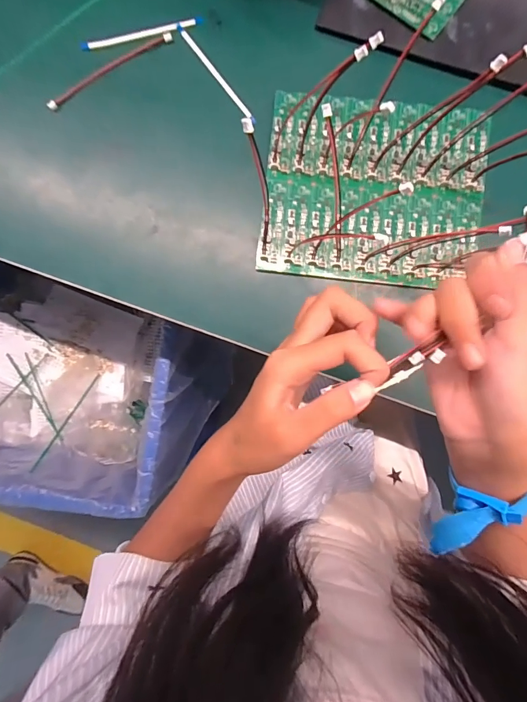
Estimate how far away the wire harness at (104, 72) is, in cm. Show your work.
Edges: (47, 108), (171, 34)
Physical span ≈ 13.6 cm
Span in the image = sqrt((171 - 47)^2 + (108 - 34)^2) = 144 px
Focal length ≈ 380 px
Depth = focal length * physical span / span in the image = 380 * 13.6 / 144 = 35.9 cm
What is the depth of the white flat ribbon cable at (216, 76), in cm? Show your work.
Edges: (180, 29), (253, 122)
Physical span ≈ 11.2 cm
Span in the image = sqrt((253 - 180)^2 + (122 - 29)^2) = 118 px
Depth = focal length * physical span / span in the image = 380 * 11.2 / 118 = 36.1 cm
